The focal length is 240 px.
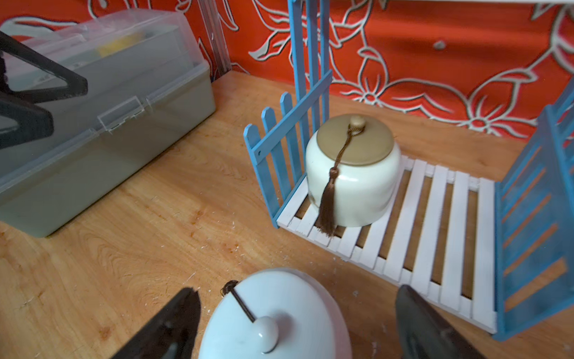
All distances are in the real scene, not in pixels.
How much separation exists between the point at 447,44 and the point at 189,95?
536 millimetres

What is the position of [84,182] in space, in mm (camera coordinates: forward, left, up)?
(423, 349, -3)

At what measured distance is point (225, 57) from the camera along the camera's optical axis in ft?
2.60

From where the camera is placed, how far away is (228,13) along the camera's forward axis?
0.68m

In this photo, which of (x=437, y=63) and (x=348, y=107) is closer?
(x=437, y=63)

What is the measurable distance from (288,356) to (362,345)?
0.14m

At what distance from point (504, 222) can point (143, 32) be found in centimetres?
64.1

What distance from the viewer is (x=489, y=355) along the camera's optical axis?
251 mm

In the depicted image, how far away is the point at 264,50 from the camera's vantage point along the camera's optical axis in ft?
2.27

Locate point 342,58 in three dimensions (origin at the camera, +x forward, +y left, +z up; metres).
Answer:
(0.575, -0.140, 0.284)

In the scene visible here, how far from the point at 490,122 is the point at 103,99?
736 mm

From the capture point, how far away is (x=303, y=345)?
177 mm

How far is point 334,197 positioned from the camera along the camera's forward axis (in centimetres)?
29.8

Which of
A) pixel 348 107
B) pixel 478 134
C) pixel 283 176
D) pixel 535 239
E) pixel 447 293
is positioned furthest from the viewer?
pixel 348 107

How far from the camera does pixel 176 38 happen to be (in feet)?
1.54

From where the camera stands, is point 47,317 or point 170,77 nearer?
point 47,317

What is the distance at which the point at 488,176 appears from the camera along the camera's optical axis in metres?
0.39

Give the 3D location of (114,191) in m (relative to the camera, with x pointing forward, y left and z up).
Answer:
(0.474, 0.335, -0.020)

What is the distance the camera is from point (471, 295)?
281 mm

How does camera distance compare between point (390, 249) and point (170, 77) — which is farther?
point (170, 77)

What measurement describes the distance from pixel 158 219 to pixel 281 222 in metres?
0.22

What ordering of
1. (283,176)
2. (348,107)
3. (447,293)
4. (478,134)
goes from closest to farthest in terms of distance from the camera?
(447,293), (283,176), (478,134), (348,107)

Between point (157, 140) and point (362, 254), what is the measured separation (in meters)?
0.45
